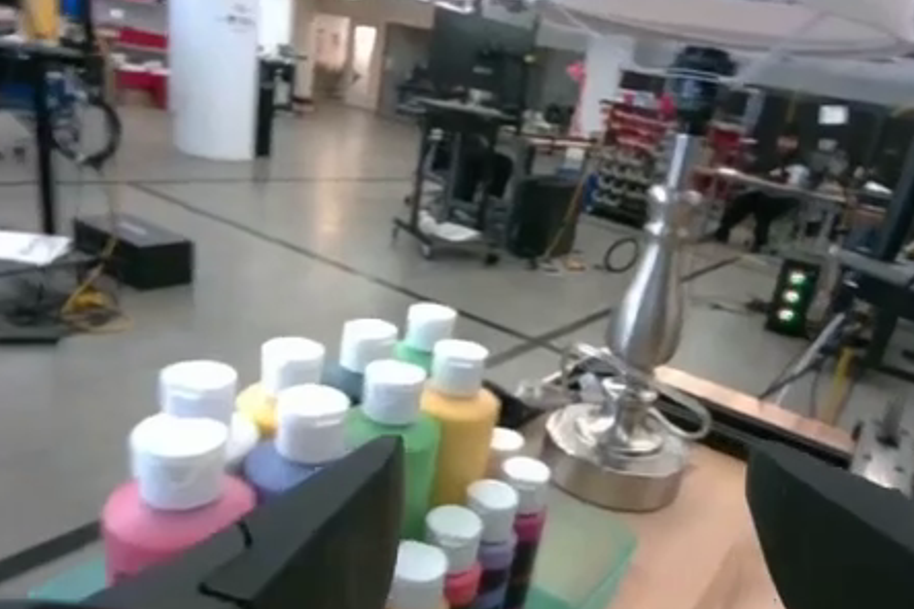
How far is the yellow bottle at (460, 404) from my fingertips?
=> About 0.242 m.
Operator question: is the pink bottle at (180, 498) on the right of the gripper? (yes/no)
=> No.
how far forward must the claw go to be level with the pink bottle at (180, 498)
=> About 0.096 m.
